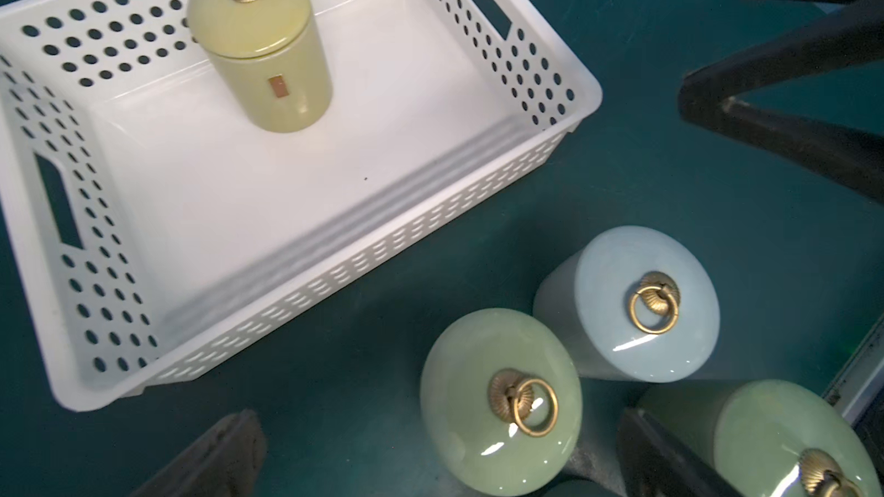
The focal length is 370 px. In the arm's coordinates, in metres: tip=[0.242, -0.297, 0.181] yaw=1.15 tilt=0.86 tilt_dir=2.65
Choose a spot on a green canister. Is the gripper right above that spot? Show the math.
Green canister: at (501, 399)
Spot straight below the gripper: (427, 396)
Offset right in the picture: about 0.033 m
Offset up in the picture: about -0.001 m
Picture right, in the arm's axes = (cos(yaw), sin(yaw)) = (cos(1.15), sin(1.15)) = (0.408, 0.913)
Picture up, in the arm's axes = (-sin(yaw), cos(yaw)) = (-0.913, 0.408)
Move = offset right * picture right + offset up * picture up = 0.033 * (0.408, 0.913) + (-0.001) * (-0.913, 0.408) = (0.014, 0.030) m
Target = tip + move = (0.242, -0.297) + (0.014, 0.030) = (0.256, -0.267) m
Distance to move = sqrt(0.014^2 + 0.030^2) = 0.033 m
Lined up (within 0.02 m)? 0.033 >= 0.02, so no
